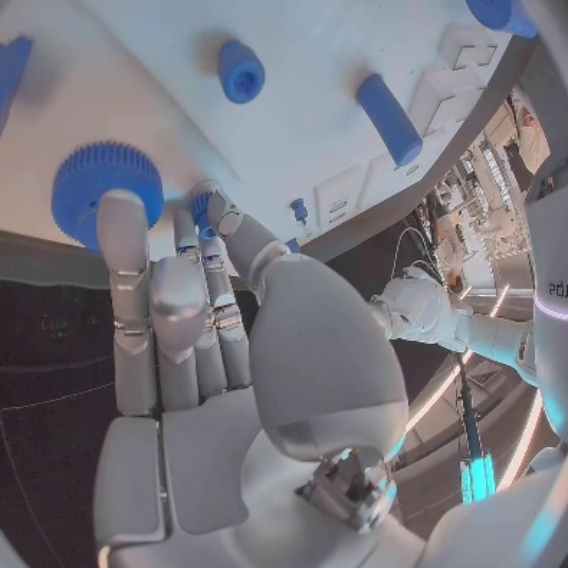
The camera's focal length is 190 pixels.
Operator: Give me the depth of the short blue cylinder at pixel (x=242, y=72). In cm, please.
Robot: roughly 4.8 centimetres
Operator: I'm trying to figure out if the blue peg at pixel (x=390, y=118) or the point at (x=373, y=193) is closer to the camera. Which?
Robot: the blue peg at pixel (x=390, y=118)
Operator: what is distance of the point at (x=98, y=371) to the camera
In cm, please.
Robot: roughly 40.5 centimetres
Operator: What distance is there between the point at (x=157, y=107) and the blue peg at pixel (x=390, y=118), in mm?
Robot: roughly 105 millimetres
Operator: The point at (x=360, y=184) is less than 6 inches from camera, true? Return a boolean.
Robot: false
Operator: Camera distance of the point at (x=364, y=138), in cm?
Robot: roughly 13.5 centimetres
